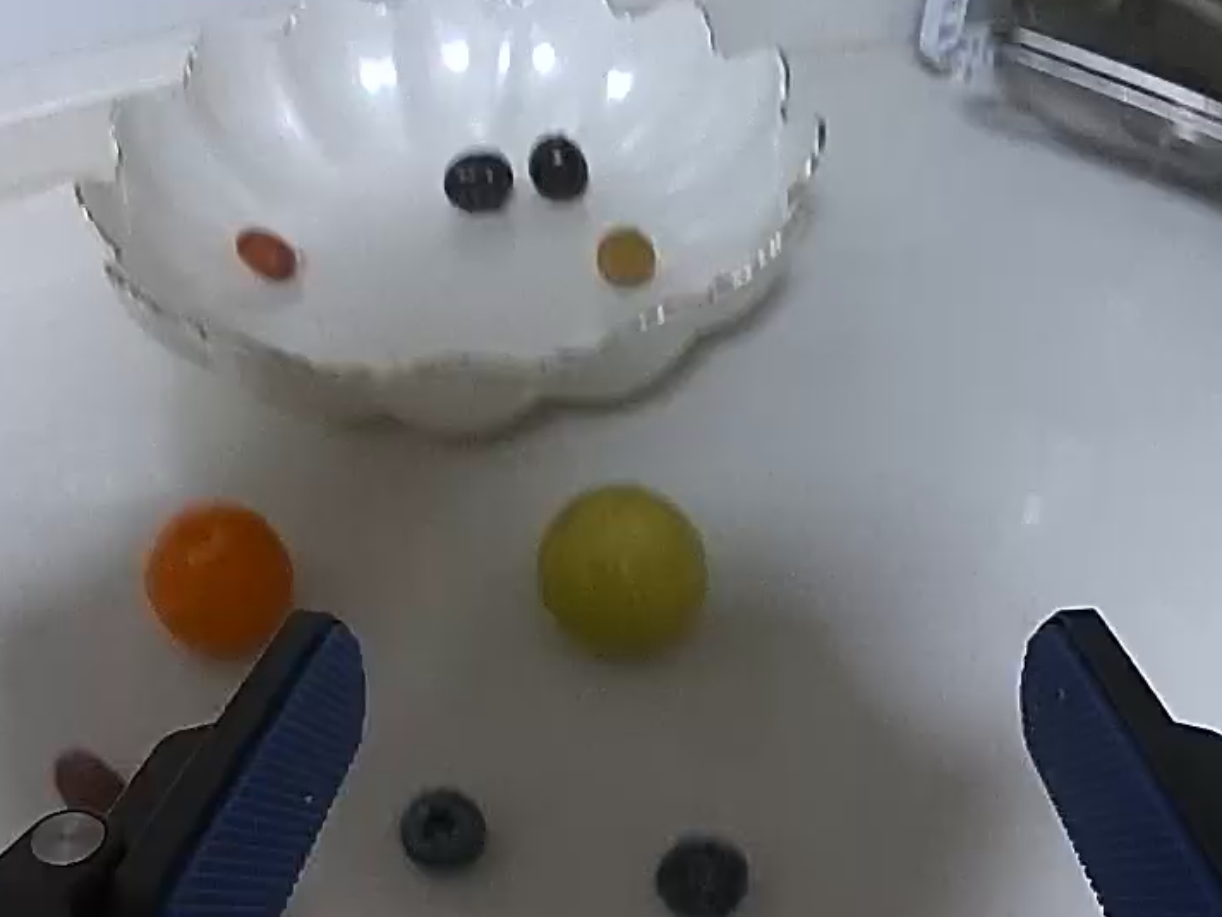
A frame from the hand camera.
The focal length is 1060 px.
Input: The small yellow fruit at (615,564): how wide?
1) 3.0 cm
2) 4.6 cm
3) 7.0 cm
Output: 2
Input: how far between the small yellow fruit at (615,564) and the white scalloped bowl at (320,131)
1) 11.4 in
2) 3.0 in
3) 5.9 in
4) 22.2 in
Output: 1
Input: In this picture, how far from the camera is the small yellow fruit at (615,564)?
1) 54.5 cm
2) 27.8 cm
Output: 2
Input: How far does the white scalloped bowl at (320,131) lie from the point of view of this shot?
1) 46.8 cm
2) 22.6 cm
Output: 1
